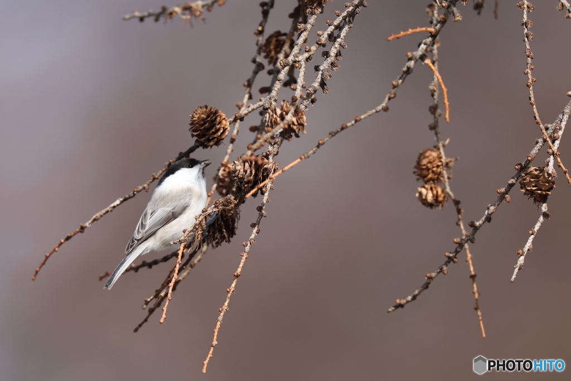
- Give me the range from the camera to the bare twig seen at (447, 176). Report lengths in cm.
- 36.4 centimetres
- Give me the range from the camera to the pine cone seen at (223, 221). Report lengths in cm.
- 42.2 centimetres
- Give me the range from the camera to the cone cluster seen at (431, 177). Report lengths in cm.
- 37.4 centimetres
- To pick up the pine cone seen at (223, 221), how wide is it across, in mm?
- 26 millimetres
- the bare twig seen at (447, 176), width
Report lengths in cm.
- 0.3 centimetres
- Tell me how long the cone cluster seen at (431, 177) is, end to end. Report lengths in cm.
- 4.2 centimetres
